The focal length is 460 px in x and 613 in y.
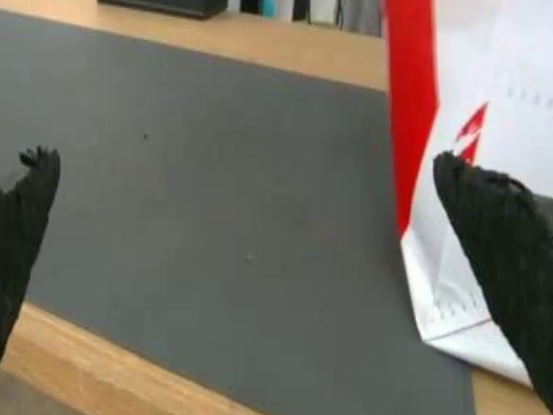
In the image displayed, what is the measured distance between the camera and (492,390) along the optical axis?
24.5 cm

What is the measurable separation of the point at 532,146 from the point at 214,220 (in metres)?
0.189

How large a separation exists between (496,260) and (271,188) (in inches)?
10.02

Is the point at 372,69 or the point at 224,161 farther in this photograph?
the point at 372,69

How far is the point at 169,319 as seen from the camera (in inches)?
9.81

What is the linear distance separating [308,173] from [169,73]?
0.222 m

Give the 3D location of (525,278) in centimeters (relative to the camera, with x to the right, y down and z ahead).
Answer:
(5.2, 1.1, 10.6)

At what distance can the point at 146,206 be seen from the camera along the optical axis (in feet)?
1.059

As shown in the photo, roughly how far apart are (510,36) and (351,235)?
14.8cm

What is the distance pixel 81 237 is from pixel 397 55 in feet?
0.679

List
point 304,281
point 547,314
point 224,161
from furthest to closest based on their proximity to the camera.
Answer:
1. point 224,161
2. point 304,281
3. point 547,314

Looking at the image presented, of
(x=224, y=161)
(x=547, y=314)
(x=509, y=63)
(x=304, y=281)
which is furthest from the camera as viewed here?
(x=224, y=161)

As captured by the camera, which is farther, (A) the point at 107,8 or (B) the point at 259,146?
(A) the point at 107,8

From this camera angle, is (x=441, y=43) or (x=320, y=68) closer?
(x=441, y=43)

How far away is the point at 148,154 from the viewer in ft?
1.235

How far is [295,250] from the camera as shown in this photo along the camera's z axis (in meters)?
0.308

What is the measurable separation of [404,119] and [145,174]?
0.199 m

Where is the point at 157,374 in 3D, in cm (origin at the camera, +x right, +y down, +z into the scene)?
(-5.9, 6.2, 22.6)

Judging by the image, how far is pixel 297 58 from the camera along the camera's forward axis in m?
0.627

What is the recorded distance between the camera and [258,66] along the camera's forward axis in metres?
0.575

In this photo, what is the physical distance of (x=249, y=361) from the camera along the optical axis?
0.237 metres

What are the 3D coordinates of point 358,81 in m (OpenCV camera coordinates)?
(0.100, -0.117, 0.583)

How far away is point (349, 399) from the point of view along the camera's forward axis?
0.230 m
